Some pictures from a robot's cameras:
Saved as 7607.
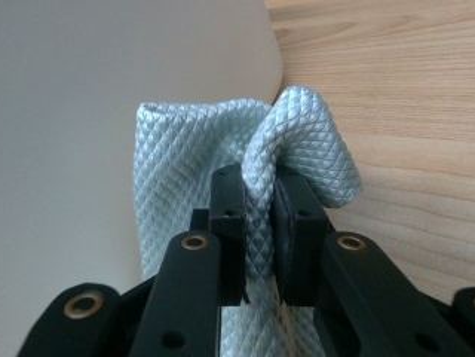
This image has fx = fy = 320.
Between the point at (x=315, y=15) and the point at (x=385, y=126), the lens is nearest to the point at (x=385, y=126).
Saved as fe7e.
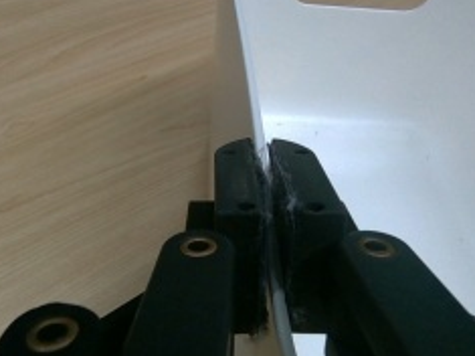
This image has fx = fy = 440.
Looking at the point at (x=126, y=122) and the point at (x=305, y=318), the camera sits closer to the point at (x=305, y=318).
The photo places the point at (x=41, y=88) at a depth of 31.7 centimeters.
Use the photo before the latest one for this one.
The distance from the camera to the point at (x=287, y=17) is 26.4 centimeters.
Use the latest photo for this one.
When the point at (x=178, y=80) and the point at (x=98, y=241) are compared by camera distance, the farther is the point at (x=178, y=80).
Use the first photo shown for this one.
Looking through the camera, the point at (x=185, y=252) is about 6.8 centimeters away.
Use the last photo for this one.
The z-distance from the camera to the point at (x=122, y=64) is 34.7 centimeters.
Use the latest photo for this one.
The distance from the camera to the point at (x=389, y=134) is 31.0 centimeters.
